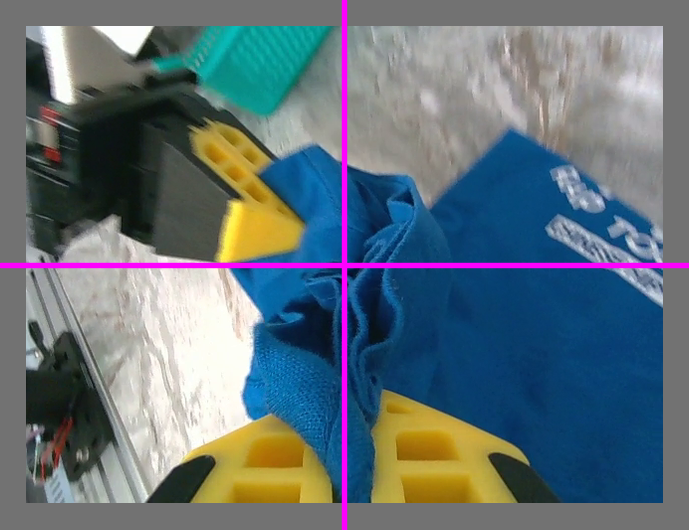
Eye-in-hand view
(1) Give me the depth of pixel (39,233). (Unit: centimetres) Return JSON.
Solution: {"estimate_cm": 15.5}
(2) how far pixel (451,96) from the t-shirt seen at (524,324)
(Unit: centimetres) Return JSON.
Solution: {"estimate_cm": 21.3}
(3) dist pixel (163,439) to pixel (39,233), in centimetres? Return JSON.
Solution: {"estimate_cm": 29.7}
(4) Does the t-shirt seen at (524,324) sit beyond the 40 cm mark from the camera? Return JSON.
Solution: {"estimate": false}
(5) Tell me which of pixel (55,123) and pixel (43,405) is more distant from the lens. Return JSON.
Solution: {"estimate": "pixel (43,405)"}
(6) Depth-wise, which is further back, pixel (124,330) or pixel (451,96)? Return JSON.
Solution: {"estimate": "pixel (124,330)"}
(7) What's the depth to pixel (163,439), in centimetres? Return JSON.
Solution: {"estimate_cm": 38.0}
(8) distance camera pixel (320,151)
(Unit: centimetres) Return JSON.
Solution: {"estimate_cm": 17.8}
